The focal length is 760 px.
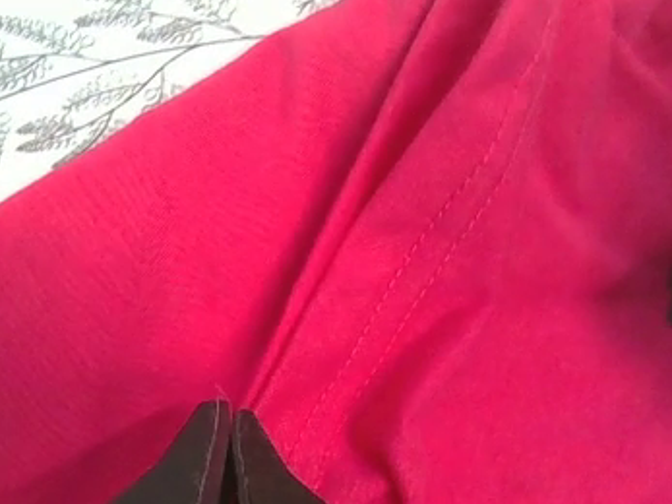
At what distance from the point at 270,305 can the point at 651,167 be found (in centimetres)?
10.7

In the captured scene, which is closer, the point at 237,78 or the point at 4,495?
the point at 4,495

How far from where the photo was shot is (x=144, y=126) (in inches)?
6.20

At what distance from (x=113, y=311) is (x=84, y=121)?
0.134 ft

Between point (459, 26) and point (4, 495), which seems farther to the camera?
point (459, 26)

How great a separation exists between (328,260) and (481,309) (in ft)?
0.128

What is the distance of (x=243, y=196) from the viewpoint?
0.163 m

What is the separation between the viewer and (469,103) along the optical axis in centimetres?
18.0

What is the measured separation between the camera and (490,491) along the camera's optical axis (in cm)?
17.4

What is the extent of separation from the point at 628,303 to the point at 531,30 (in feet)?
0.232

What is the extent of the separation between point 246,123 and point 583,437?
10.8cm

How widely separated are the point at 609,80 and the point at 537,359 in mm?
72

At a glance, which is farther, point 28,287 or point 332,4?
point 332,4

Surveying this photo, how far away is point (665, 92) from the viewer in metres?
0.209

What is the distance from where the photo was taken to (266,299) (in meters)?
0.164

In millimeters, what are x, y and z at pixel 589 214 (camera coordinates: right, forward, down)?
(61, 196, -9)

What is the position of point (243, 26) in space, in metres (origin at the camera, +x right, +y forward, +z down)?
(-0.021, 0.175, -0.050)

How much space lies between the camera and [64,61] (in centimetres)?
15.7

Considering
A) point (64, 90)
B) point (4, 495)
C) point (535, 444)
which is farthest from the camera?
point (535, 444)

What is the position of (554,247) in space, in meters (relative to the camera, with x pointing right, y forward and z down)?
(0.051, 0.190, -0.001)

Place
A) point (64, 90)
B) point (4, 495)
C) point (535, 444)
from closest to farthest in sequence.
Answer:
point (4, 495) < point (64, 90) < point (535, 444)

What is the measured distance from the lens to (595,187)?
7.77 inches

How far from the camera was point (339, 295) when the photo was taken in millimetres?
165
